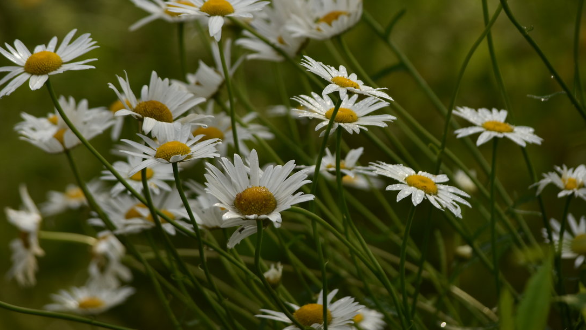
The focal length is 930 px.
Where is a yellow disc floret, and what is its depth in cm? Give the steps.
Location: (256, 201)
Edges: (234, 202), (276, 202)
Span in the image = 276 - 234 = 42 px
Physical span ≈ 1.9 cm
Depth = focal length * physical span / span in the image = 930 * 1.9 / 42 = 42.1 cm
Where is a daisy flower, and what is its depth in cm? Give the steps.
Location: (253, 192)
Edges: (211, 194), (309, 181)
Span in the image = sqrt((309 - 211)^2 + (194 - 181)^2) = 99 px
Physical span ≈ 4.6 cm
Depth = focal length * physical span / span in the image = 930 * 4.6 / 99 = 43.2 cm
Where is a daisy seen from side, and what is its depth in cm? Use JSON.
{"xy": [41, 61], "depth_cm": 47.1}
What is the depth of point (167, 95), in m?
0.48
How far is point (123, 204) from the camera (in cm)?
55.0
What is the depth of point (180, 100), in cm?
47.4
